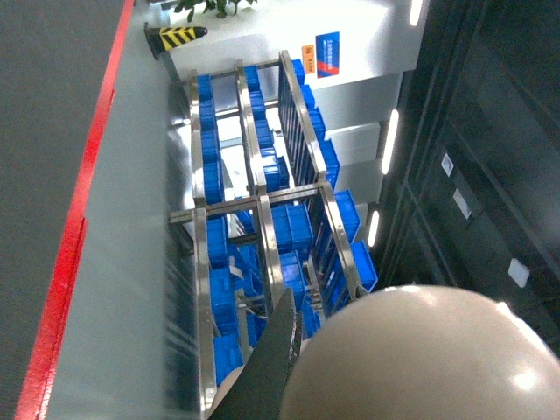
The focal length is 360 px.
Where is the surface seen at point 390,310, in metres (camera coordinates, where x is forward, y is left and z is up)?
(0.078, -0.023, -0.020)

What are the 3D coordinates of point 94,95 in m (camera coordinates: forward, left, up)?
(0.508, 0.283, 0.179)

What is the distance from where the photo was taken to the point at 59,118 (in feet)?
1.338

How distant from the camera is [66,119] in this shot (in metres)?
0.424

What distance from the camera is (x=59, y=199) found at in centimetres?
37.5

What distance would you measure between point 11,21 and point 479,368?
496mm

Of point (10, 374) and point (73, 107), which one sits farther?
point (73, 107)

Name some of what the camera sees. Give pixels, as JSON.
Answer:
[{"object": "steel shelf", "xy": [262, 219]}]

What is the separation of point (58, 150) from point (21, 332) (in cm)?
20.4

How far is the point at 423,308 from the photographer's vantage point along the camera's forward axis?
0.076 m

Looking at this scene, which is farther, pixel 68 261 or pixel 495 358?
pixel 68 261

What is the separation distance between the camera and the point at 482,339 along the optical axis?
0.068 metres

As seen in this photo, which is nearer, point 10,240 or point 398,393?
point 398,393

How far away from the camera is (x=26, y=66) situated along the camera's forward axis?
0.371 meters

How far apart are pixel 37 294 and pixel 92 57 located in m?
0.386

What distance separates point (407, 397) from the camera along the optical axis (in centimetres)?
6.3

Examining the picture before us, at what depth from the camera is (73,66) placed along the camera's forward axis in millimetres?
469
